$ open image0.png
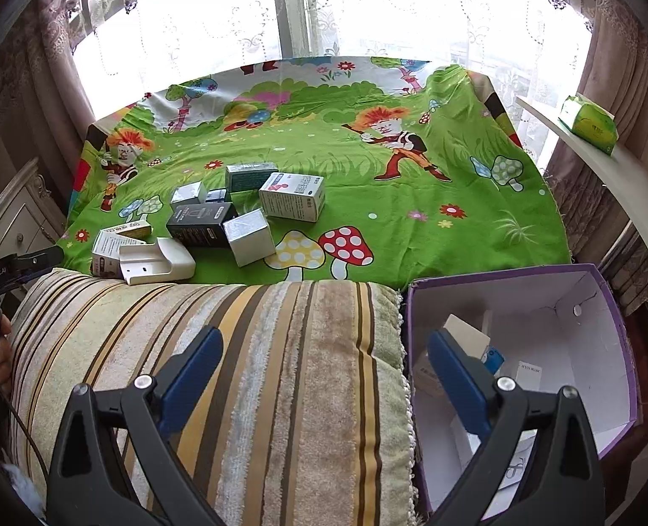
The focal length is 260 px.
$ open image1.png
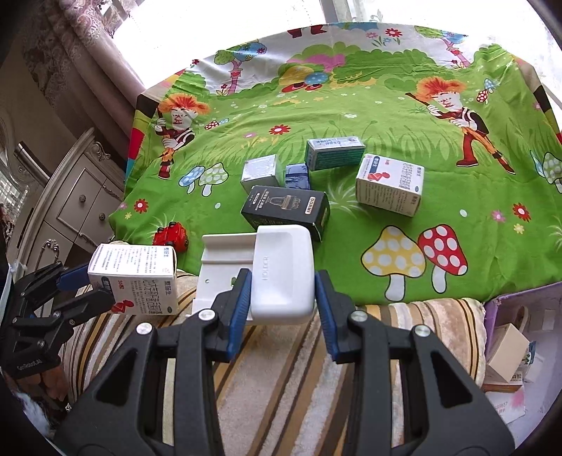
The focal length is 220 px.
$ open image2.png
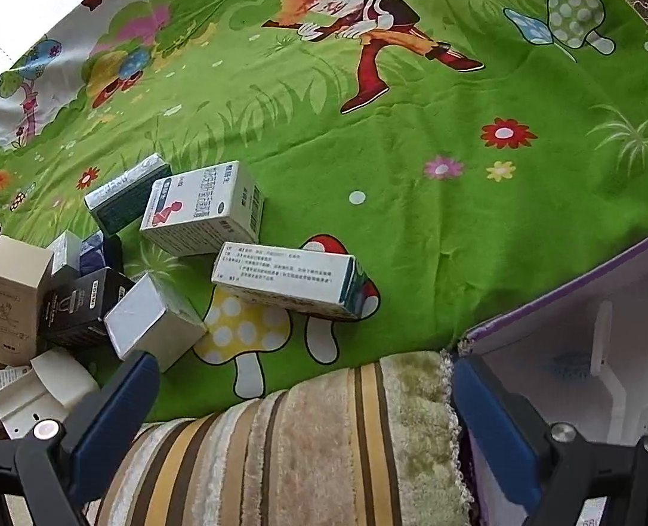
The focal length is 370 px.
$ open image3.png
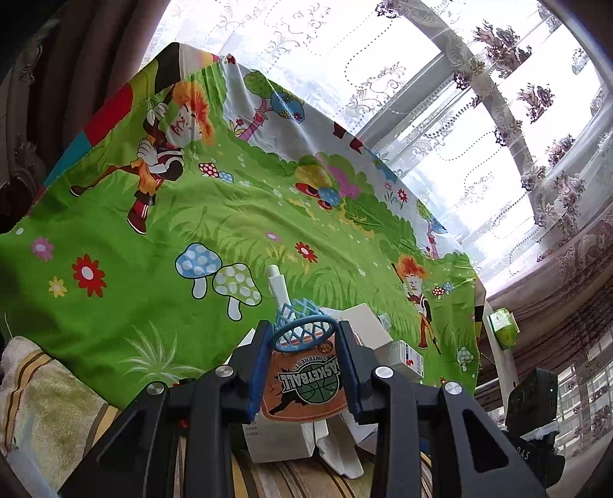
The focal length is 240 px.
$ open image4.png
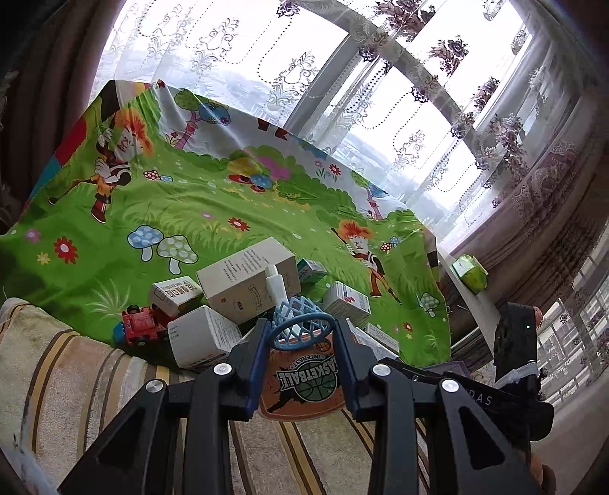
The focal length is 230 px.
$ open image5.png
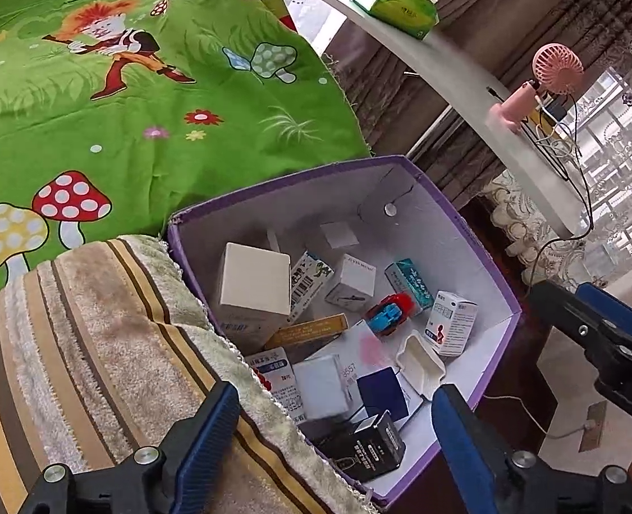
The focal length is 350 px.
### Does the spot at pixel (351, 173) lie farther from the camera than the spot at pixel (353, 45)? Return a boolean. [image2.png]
False

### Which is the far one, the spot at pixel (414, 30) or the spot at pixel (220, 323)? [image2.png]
spot at pixel (414, 30)

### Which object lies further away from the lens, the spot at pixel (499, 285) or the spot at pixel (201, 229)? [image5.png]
spot at pixel (499, 285)

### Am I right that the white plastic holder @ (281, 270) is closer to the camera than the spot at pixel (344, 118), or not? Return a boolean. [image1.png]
True

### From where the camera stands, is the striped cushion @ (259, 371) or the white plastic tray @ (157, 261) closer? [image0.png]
striped cushion

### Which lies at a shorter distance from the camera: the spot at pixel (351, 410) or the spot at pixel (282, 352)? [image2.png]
spot at pixel (351, 410)

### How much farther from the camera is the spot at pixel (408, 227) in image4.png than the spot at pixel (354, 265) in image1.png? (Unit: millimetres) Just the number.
448

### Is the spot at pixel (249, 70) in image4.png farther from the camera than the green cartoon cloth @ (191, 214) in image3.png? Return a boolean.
True

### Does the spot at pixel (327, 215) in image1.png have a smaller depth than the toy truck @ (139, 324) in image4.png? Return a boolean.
False

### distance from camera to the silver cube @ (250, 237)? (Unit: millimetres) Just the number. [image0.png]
249

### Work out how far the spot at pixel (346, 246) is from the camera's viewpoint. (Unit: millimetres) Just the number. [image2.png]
208

